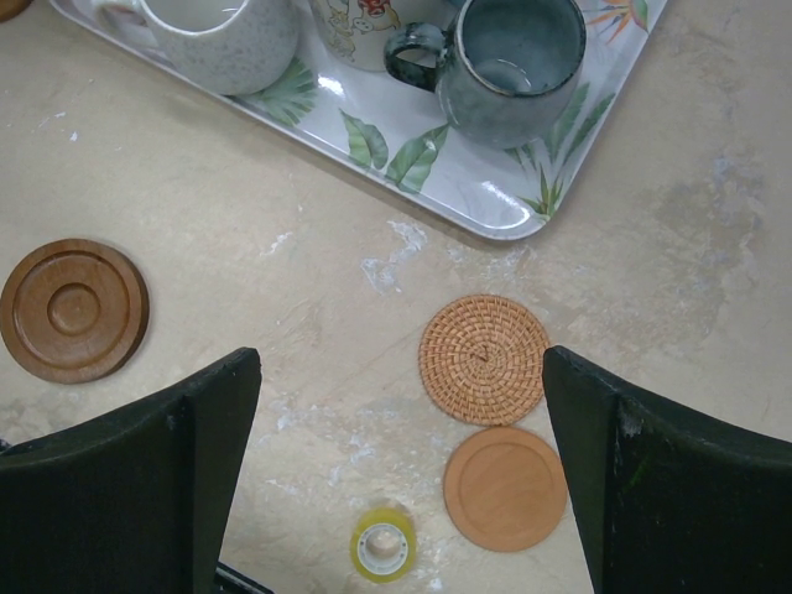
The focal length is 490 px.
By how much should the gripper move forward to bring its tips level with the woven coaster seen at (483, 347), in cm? 12.2cm.
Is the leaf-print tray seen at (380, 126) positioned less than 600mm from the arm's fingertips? Yes.
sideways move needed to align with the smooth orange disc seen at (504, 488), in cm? Right: 7.5cm.
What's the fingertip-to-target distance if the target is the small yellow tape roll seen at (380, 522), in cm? 24.8cm.
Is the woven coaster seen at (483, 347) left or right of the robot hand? Right.
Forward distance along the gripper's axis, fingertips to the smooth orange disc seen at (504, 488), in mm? 36mm.
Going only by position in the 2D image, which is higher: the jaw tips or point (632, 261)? Point (632, 261).
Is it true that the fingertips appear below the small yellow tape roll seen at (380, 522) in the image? No.
